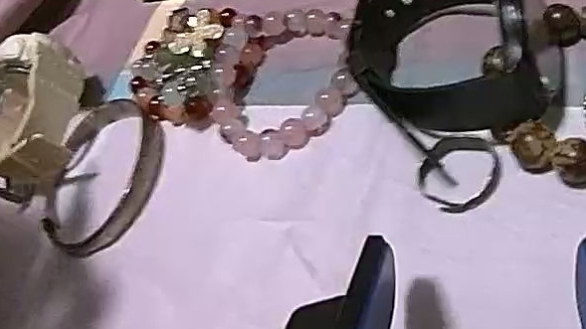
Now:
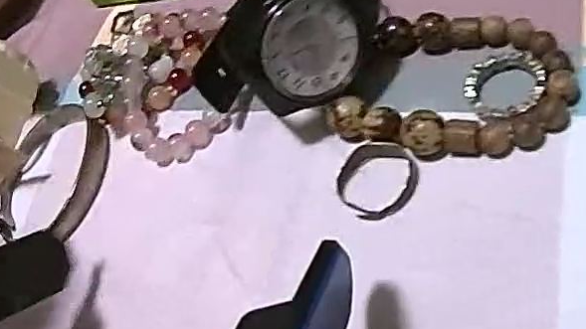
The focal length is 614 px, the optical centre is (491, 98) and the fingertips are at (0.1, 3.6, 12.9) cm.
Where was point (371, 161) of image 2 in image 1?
[452, 154]
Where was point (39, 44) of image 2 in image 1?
[81, 40]
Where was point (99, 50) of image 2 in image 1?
[152, 45]
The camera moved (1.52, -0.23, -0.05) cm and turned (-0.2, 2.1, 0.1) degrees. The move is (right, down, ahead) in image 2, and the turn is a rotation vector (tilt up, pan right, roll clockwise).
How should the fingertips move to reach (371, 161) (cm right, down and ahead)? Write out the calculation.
Same point in image 1: (452, 154)
Lens distortion: small
Without the rotation = (452, 154) rotated by (0.2, -2.1, -0.1) degrees = (429, 152)
Shift in x = 429 − 371 = 58 px
Pixels from centre = 429 − 491 = -62 px
Depth = (focal length × move right − pixels from centre × move ahead) ÷ shift = (614 × 1.52 − (-62) × (-0.05)) ÷ 58 = (933.28 − 3.1) ÷ 58 = 930.18 ÷ 58 = 16.0 cm
Right of the camera = (x − centre x) × depth ÷ focal length = (371 − 491) × 16.0 ÷ 614 = -3.1 cm
Down from the camera = (y − centre y) × depth ÷ focal length = (161 − 98) × 16.0 ÷ 614 = 1.6 cm
Offset = (right, down, depth) − fingertips = (-3.1, 1.6, 16.0) − (0.1, 3.6, 12.9) = (-3.2, -2.0, 3.1) cm
Would the fingertips close on that exact spot? no
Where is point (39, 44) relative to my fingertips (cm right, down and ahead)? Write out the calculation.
Same point in image 1: (81, 40)
Lens distortion: too large to triangulate
Depth ≈ 24.0 cm
Right of the camera ≈ -22.2 cm
Down from the camera ≈ -2.7 cm
Offset = (right, down, depth) − fingertips = (-22.2, -2.7, 24.0) − (0.1, 3.6, 12.9) = (-22.3, -6.3, 11.1) cm
Would the fingertips close on that exact spot? no
